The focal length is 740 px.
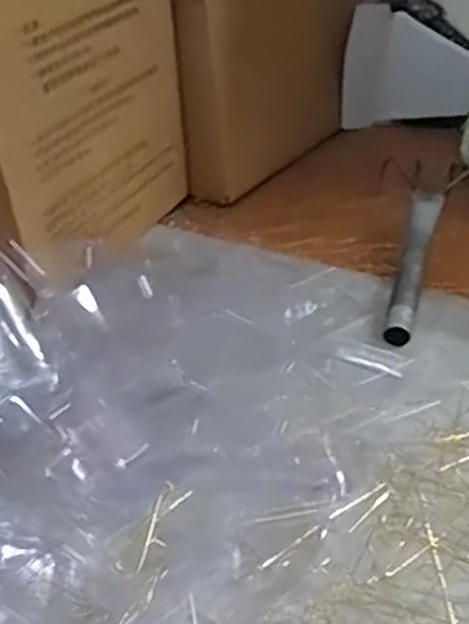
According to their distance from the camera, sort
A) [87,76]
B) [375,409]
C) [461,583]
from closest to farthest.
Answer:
1. [461,583]
2. [375,409]
3. [87,76]

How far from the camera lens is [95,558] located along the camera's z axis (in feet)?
1.47

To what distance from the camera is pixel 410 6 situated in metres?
0.98

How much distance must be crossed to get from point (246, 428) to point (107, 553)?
137mm

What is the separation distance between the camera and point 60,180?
0.68 meters

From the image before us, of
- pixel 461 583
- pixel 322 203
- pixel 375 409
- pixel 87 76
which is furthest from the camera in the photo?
pixel 322 203

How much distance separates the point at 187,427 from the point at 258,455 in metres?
0.05

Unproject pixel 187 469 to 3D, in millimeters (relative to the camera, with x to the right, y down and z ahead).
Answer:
(-32, 109, 496)

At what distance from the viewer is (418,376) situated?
1.938 feet

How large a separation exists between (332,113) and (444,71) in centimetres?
15.3

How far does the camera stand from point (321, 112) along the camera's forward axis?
39.36 inches

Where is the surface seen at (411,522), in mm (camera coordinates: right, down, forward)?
(117, 139, 469)

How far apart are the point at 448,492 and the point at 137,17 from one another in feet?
1.69

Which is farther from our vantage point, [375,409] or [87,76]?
[87,76]

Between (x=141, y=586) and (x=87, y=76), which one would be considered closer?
(x=141, y=586)

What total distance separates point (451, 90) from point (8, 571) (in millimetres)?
851

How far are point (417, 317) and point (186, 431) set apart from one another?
0.25 m

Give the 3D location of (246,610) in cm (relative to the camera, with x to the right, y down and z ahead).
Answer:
(0.7, 18.0, 42.3)

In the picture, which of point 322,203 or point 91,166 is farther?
point 322,203

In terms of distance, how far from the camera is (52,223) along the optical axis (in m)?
0.68

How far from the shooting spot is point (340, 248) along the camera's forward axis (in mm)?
800

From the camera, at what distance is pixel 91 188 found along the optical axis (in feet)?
2.38

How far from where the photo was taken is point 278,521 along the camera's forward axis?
47.4 centimetres
